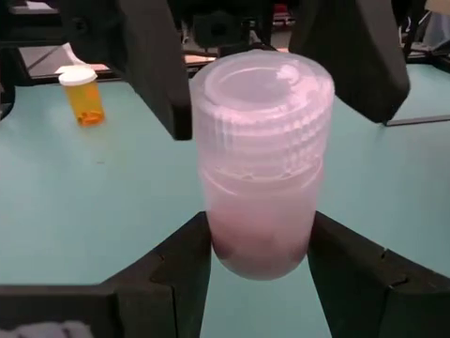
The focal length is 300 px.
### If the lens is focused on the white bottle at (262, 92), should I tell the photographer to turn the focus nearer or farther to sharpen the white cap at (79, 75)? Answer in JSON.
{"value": "farther"}

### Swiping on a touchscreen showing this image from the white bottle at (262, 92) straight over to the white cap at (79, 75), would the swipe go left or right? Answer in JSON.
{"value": "left"}

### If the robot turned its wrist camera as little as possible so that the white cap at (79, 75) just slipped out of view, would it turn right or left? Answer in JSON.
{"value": "right"}

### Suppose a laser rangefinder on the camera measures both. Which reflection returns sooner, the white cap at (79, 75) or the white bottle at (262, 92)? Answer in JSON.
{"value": "the white bottle"}

